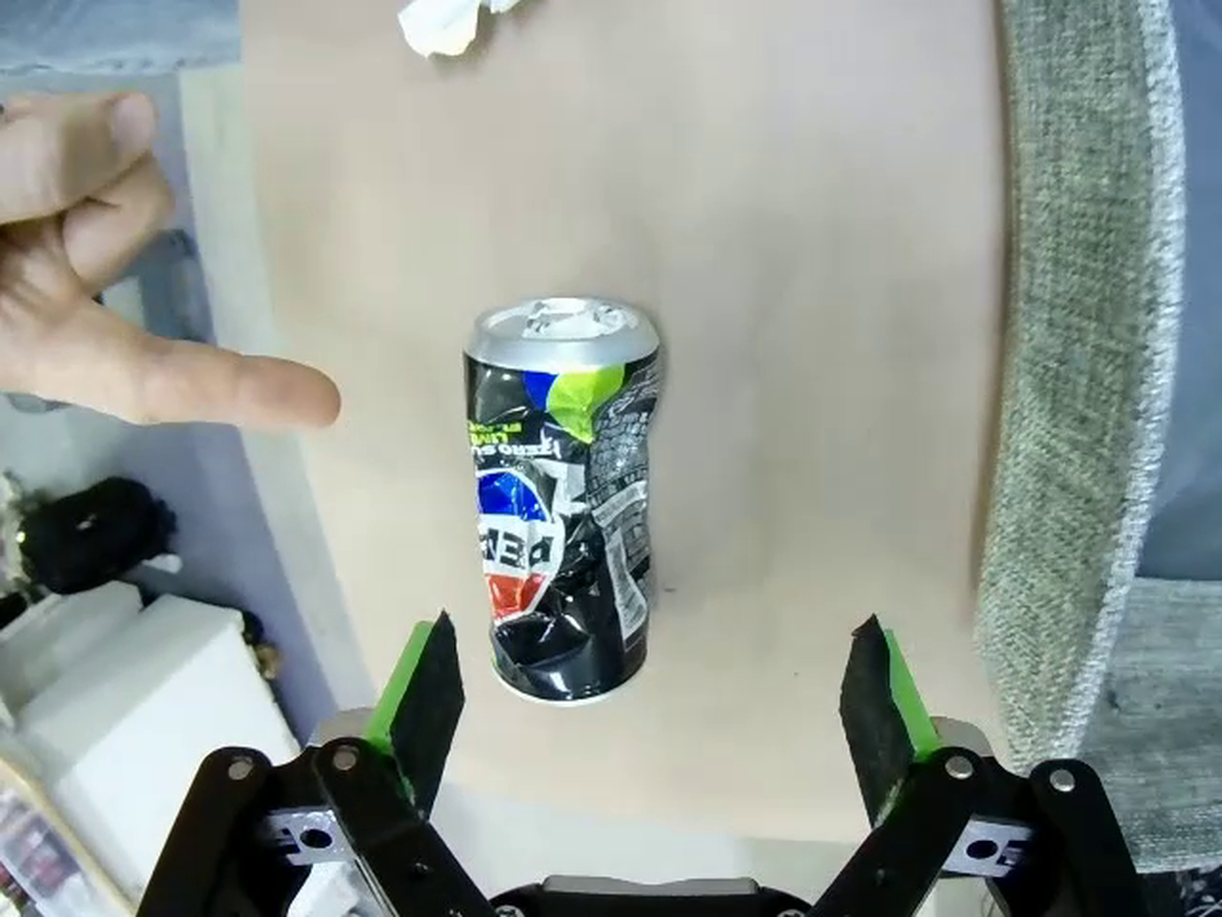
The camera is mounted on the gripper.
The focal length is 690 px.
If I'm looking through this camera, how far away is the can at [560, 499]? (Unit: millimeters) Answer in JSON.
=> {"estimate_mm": 180}
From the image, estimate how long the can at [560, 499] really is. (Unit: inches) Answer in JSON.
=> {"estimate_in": 4.7}
